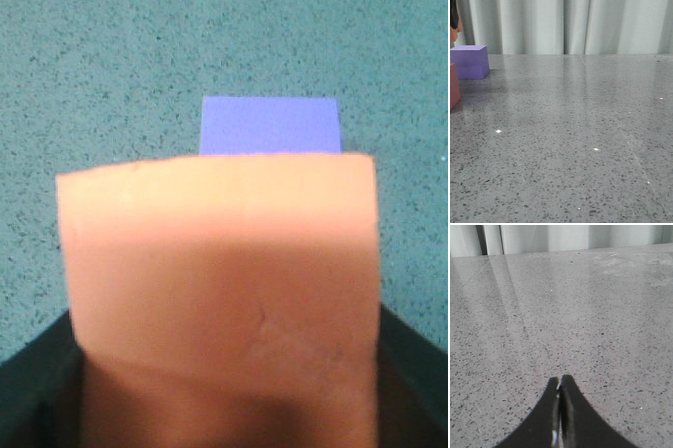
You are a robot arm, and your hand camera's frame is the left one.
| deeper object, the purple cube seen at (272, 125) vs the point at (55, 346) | purple cube seen at (272, 125) |
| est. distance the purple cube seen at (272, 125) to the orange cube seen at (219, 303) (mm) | 145 |
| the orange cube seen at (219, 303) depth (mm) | 85 |
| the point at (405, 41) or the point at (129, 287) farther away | point at (405, 41) |
